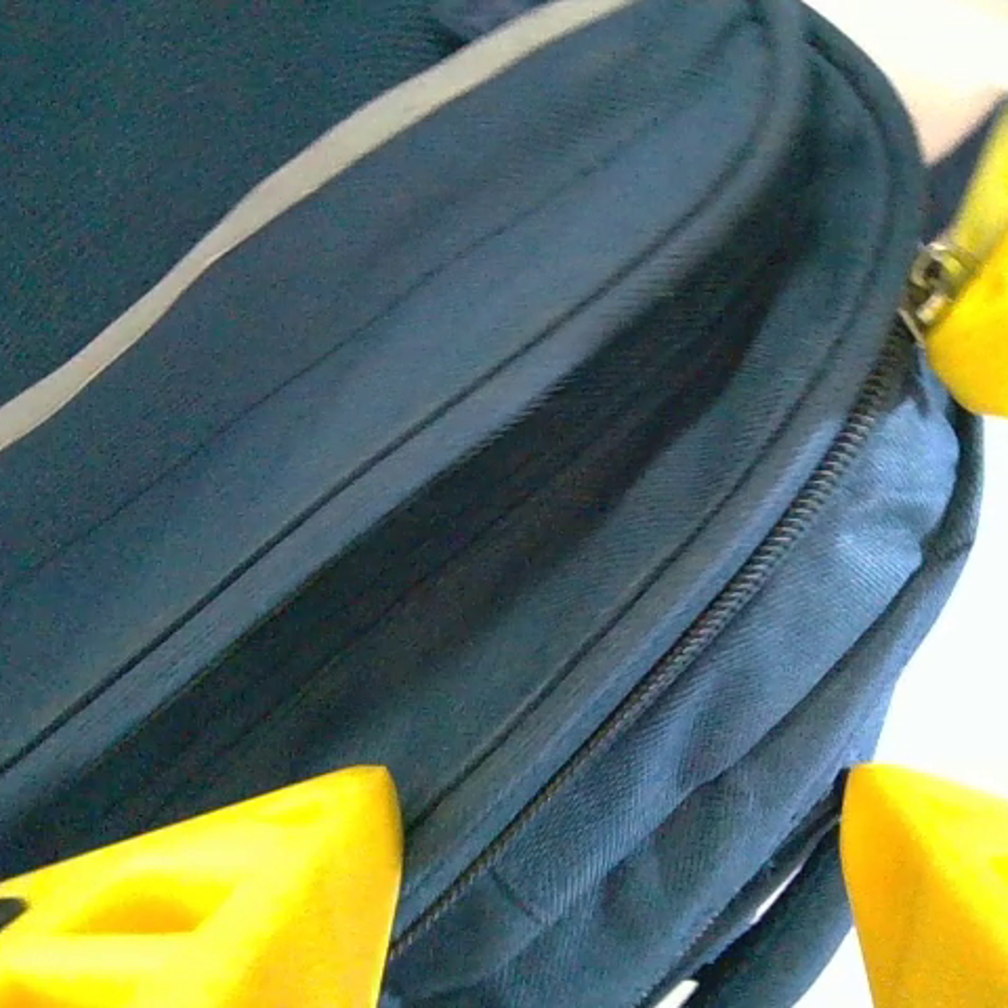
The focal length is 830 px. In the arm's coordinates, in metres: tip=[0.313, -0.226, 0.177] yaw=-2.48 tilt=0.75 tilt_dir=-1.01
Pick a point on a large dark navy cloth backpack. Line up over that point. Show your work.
Large dark navy cloth backpack: pixel (645, 568)
Where the gripper would land: (607, 800)
Gap right in the image ≈ 0.004 m
Gap up in the image ≈ 0.030 m
Image right, in the arm's axes = (cos(yaw), sin(yaw)) = (cos(-2.48), sin(-2.48)) = (-0.789, -0.614)
Image up, in the arm's axes = (-sin(yaw), cos(yaw)) = (0.614, -0.789)
Move = gap right × image right + gap up × image up = 0.004 × (-0.789, -0.614) + 0.030 × (0.614, -0.789) = (0.015, -0.026) m
Target = tip + move = (0.313, -0.226) + (0.015, -0.026) = (0.328, -0.252) m
Distance to move = √(0.015² + (-0.026)²) = 0.030 m
Already lined up (within 0.02 m)? 0.030 ≥ 0.02, so no
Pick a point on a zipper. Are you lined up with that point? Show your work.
Zipper: pixel (809, 502)
Where the gripper would land: (607, 800)
Gap right in the image ≈ 0.026 m
Gap up in the image ≈ 0.038 m
Image right, in the arm's axes = (cos(yaw), sin(yaw)) = (cos(-2.48), sin(-2.48)) = (-0.789, -0.614)
Image up, in the arm's axes = (-sin(yaw), cos(yaw)) = (0.614, -0.789)
Move = gap right × image right + gap up × image up = 0.026 × (-0.789, -0.614) + 0.038 × (0.614, -0.789) = (0.003, -0.046) m
Target = tip + move = (0.313, -0.226) + (0.003, -0.046) = (0.316, -0.272) m
Distance to move = √(0.003² + (-0.046)²) = 0.046 m
Lined up (within 0.02 m)? 0.046 ≥ 0.02, so no
